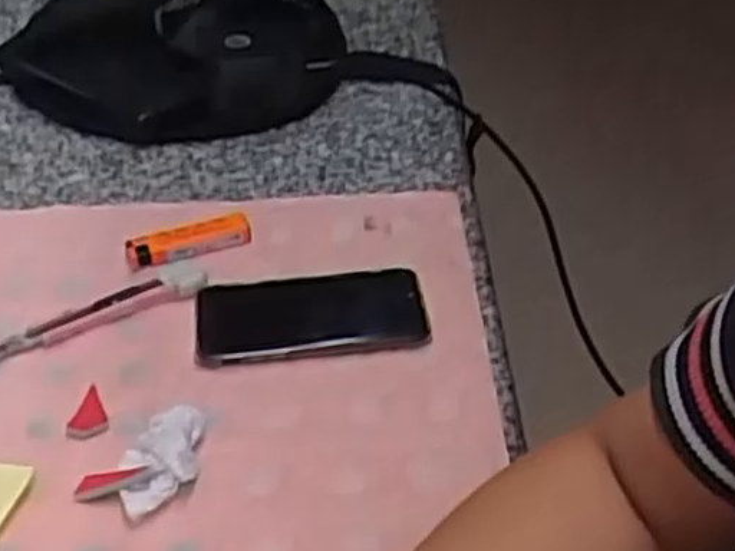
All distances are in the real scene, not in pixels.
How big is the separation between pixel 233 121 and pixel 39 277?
0.207 m

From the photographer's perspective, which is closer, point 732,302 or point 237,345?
point 732,302

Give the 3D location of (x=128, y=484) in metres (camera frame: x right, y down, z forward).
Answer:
(-0.120, 0.104, 0.508)

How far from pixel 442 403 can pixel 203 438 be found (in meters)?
0.134

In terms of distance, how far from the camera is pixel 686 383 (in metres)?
0.388

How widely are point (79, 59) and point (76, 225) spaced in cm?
21.5

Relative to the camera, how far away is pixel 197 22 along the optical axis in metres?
0.846

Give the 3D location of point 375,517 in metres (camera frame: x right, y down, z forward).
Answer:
(0.004, 0.120, 0.505)

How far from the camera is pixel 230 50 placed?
0.786 m

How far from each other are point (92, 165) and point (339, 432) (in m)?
0.332

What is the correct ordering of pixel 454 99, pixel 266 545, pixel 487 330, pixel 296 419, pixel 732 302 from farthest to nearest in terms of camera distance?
pixel 454 99, pixel 487 330, pixel 296 419, pixel 266 545, pixel 732 302

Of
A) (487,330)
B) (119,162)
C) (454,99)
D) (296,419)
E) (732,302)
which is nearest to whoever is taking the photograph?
(732,302)

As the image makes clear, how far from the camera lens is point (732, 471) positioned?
0.369 meters

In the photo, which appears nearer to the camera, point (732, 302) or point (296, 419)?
point (732, 302)

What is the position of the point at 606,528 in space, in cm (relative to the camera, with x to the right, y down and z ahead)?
(9.5, 10.1, 40.7)

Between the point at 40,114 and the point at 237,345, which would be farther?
the point at 40,114

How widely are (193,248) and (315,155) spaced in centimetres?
15.0

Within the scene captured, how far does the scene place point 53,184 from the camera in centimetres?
75.3

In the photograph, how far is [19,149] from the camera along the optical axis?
789 millimetres

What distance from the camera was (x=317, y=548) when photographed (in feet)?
1.607

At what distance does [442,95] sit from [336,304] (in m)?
0.293

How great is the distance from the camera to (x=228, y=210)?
707mm

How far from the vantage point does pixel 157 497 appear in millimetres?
504
